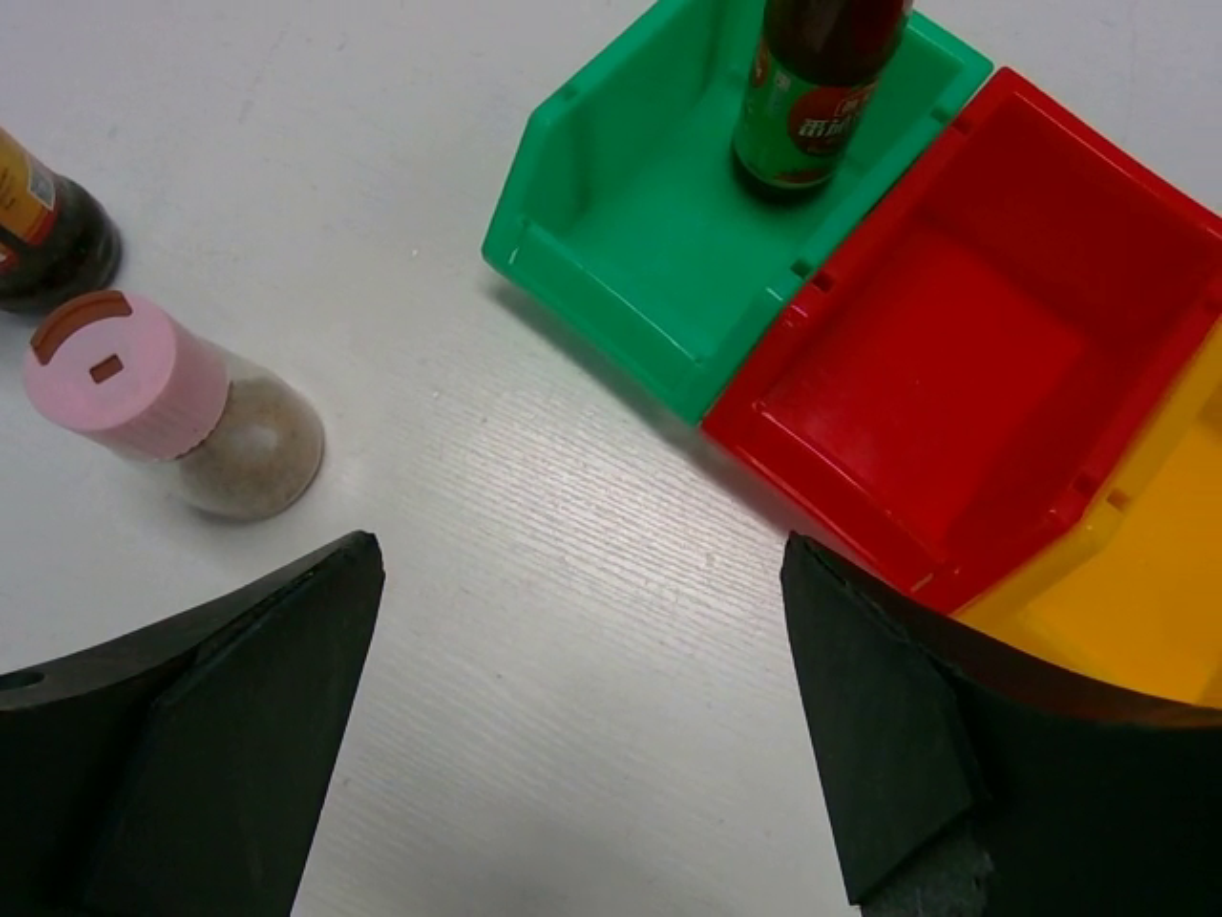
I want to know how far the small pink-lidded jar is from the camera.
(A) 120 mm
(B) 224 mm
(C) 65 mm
(B) 224 mm
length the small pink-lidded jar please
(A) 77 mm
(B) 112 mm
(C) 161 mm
(B) 112 mm
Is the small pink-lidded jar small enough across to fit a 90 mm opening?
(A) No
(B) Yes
(B) Yes
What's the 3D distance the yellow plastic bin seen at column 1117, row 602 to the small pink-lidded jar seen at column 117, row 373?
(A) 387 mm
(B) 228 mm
(A) 387 mm
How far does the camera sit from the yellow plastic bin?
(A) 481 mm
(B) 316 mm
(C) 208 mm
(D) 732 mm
(B) 316 mm
